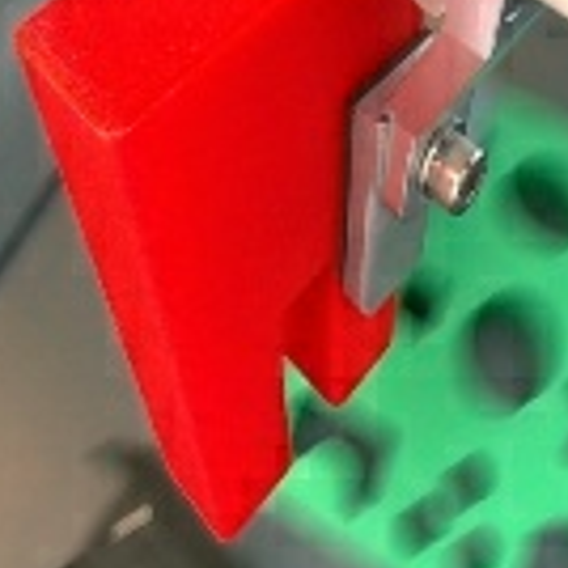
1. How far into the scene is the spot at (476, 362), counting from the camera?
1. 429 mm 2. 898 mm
1
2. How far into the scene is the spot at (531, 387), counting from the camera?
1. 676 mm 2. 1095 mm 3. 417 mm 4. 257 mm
3
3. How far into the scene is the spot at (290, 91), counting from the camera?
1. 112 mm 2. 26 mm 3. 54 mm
1
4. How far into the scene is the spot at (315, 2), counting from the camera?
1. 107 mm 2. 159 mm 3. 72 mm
1
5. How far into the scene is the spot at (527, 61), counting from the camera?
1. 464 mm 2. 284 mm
1
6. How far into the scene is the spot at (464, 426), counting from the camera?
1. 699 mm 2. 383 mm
2
